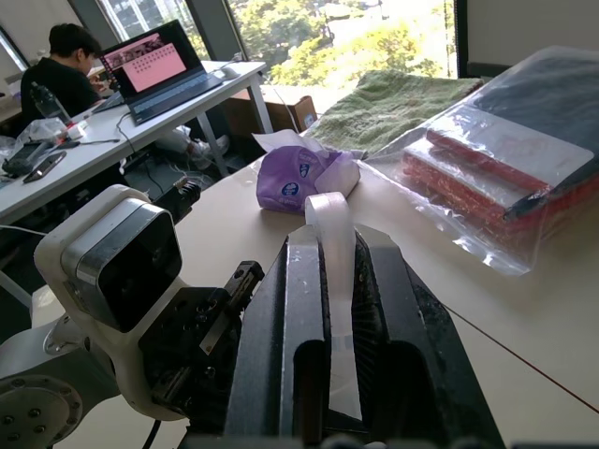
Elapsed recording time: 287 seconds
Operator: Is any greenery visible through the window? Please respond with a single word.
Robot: Yes
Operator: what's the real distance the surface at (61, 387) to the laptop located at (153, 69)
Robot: 56.5 in.
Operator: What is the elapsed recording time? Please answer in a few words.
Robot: 287 seconds
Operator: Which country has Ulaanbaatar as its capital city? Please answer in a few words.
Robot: Mongolia
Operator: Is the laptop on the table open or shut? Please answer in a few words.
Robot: It is open.
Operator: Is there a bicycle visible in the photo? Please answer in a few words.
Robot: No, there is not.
